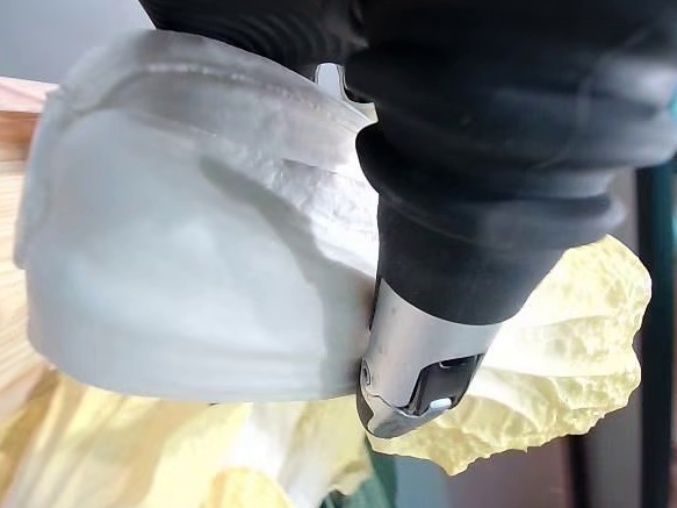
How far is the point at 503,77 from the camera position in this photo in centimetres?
4.7

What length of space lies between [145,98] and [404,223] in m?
0.066

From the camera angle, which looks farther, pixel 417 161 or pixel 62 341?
pixel 62 341

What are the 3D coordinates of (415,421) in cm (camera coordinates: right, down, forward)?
(2.0, 4.4, 9.1)

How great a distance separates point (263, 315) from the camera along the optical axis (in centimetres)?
9.8

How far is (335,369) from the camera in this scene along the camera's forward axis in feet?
0.348

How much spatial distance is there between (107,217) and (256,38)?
55mm

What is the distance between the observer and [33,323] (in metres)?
0.098

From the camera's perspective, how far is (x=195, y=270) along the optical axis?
0.301 feet

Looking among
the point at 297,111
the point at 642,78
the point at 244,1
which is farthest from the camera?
the point at 297,111

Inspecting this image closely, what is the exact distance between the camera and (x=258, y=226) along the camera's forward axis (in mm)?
93

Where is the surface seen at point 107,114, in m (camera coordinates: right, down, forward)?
(-0.054, -0.032, 0.082)

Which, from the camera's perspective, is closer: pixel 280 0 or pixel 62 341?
pixel 280 0

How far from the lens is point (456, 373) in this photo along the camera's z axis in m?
0.078

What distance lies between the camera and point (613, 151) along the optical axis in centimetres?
5.3

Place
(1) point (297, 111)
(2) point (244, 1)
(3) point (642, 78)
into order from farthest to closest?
(1) point (297, 111) → (2) point (244, 1) → (3) point (642, 78)

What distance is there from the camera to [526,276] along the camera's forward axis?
0.070 m

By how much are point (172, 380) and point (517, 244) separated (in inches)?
3.65

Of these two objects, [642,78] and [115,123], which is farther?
[115,123]

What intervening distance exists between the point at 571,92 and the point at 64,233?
0.108m

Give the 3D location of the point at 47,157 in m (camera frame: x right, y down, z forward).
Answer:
(-0.073, -0.024, 0.089)

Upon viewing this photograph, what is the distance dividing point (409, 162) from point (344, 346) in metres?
0.062

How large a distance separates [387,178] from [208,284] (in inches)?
2.22
